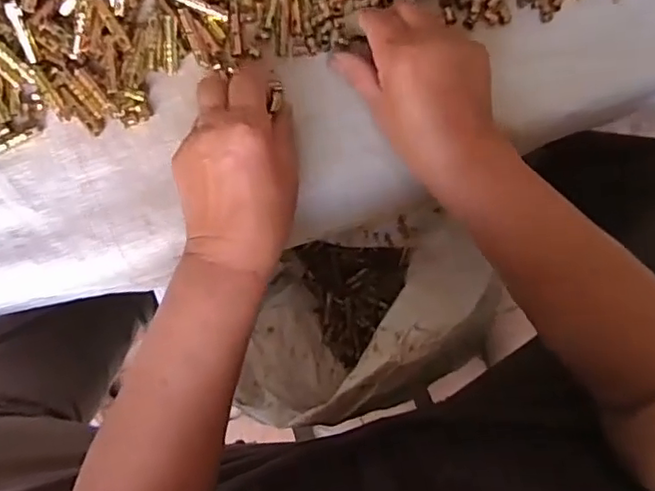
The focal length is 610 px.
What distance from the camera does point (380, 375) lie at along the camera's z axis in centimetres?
49.4

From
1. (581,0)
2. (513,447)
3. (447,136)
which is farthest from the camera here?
(581,0)

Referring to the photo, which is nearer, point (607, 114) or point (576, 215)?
point (576, 215)

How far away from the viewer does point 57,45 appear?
438mm

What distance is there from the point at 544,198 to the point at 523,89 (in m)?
0.108

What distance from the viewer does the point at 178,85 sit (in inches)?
17.79

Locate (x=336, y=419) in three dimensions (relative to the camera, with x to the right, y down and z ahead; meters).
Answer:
(0.008, 0.148, 0.507)

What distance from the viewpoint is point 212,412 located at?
38.5cm

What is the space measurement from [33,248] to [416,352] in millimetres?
300

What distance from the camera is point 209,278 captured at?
0.381m

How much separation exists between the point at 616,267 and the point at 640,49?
183 millimetres

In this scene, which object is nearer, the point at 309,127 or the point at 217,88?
the point at 217,88

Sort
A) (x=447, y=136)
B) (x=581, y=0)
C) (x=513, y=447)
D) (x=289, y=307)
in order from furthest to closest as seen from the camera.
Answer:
(x=289, y=307) > (x=581, y=0) > (x=447, y=136) > (x=513, y=447)

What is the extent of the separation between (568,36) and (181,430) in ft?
1.304

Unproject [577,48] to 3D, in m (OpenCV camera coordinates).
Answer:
(0.192, -0.150, 0.468)

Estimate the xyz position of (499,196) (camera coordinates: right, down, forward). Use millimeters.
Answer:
(115, -32, 403)

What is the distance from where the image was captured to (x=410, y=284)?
0.526 m

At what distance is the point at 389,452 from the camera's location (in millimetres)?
405

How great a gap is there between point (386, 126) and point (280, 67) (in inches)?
3.92

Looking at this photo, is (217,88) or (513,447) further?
(217,88)

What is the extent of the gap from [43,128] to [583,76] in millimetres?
404

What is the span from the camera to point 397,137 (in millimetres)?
412

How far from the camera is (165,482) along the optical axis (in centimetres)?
36.0
